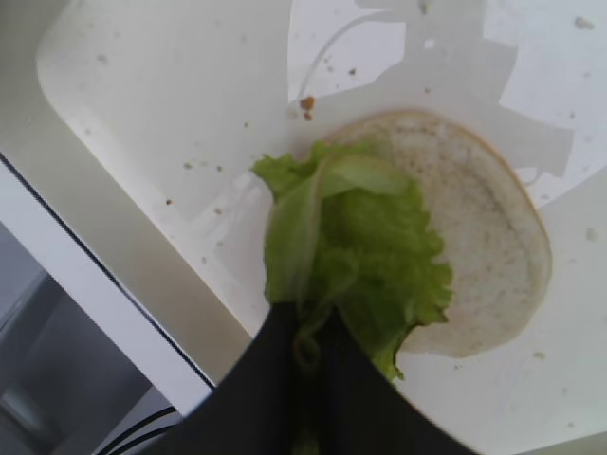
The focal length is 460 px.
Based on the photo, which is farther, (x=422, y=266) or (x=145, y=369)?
(x=145, y=369)

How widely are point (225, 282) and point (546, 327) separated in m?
0.119

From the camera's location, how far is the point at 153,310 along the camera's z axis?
0.172 meters

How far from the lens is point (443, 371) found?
18.0 centimetres

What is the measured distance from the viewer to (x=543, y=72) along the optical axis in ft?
0.420

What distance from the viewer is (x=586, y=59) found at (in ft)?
0.407

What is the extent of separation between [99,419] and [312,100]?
34.4cm

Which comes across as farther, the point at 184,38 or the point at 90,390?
the point at 90,390

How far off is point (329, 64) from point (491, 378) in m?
0.129

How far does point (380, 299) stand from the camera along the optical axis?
0.120 m

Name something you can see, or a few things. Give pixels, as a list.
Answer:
- light green lettuce leaf [369, 237]

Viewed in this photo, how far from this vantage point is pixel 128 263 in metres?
0.172

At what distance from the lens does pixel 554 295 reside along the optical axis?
0.155 meters

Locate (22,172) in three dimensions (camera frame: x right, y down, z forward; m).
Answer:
(-0.096, -0.014, 0.158)

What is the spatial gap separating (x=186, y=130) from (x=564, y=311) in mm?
143

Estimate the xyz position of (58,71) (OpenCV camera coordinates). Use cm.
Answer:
(-8.7, -5.0, 16.5)

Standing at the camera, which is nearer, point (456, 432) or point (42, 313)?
point (456, 432)

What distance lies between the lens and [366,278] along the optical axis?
0.121 meters
